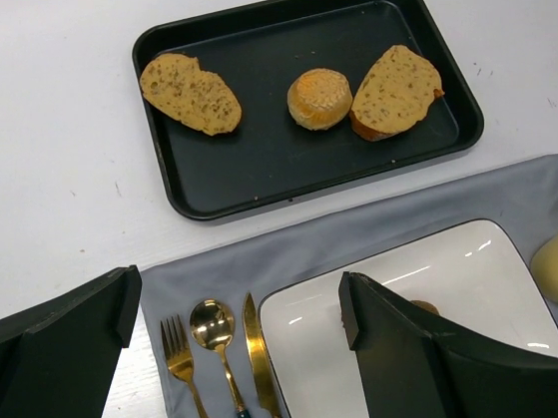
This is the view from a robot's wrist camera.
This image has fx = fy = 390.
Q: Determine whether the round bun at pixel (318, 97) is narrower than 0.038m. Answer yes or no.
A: No
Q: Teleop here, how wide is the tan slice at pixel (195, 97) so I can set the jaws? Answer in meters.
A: 0.058
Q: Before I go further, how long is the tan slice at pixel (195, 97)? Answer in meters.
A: 0.111
